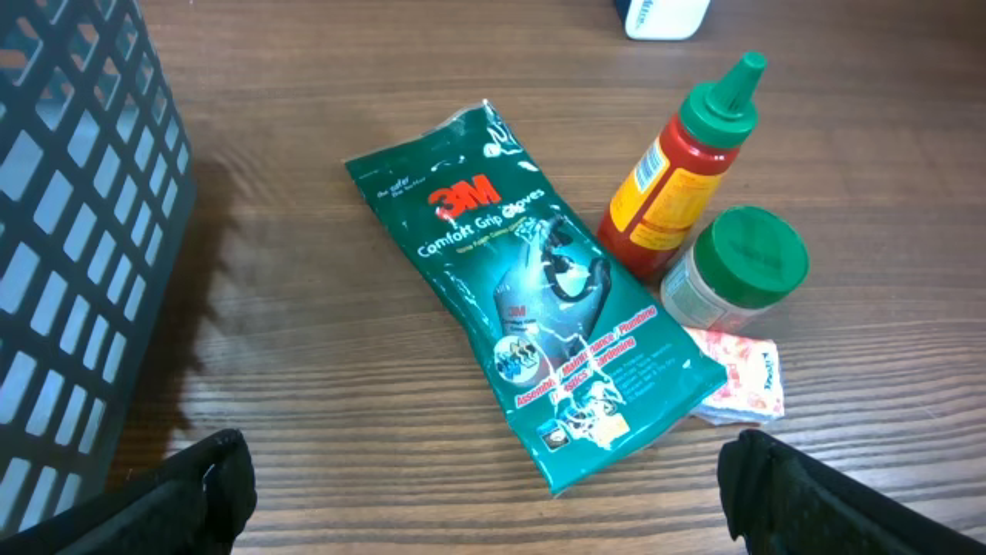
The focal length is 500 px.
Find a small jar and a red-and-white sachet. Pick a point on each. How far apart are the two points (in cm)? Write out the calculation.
Small jar: at (744, 264), depth ≈ 30.9 cm
Red-and-white sachet: at (740, 378), depth ≈ 33.3 cm
Offset in the image plane ≈ 7.6 cm
Depth offset = 33.3 - 30.9 = 2.4 cm
Distance = sqrt(offset in the image plane^2 + depth offset^2) = sqrt(7.6^2 + 2.4^2) = 8.0 cm
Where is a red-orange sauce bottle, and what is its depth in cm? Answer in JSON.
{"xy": [677, 170], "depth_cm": 30.0}
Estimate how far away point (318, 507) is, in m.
0.291
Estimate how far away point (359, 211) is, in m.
0.393
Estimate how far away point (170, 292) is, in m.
0.343
